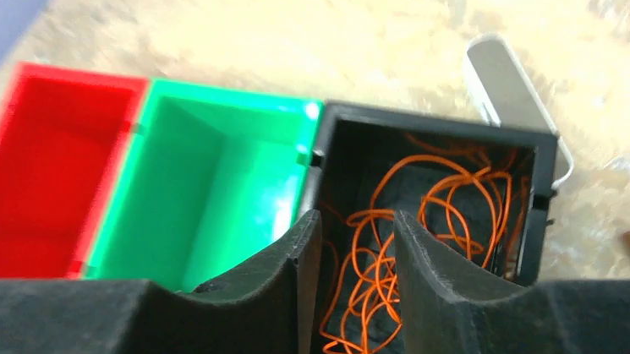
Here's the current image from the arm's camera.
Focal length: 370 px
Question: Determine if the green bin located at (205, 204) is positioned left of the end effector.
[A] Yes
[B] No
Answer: A

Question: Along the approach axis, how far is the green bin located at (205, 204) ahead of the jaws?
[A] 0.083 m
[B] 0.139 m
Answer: A

